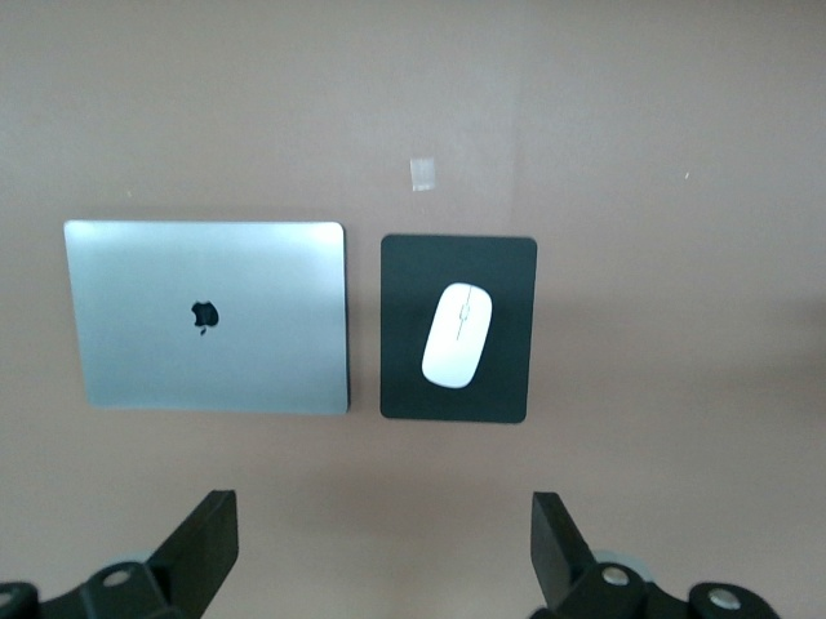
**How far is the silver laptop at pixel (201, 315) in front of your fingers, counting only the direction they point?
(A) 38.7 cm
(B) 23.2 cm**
A

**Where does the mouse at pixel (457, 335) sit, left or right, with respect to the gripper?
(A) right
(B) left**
A

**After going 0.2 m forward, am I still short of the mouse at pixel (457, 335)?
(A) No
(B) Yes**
B

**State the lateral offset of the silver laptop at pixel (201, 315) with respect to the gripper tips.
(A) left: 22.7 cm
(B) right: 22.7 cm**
A

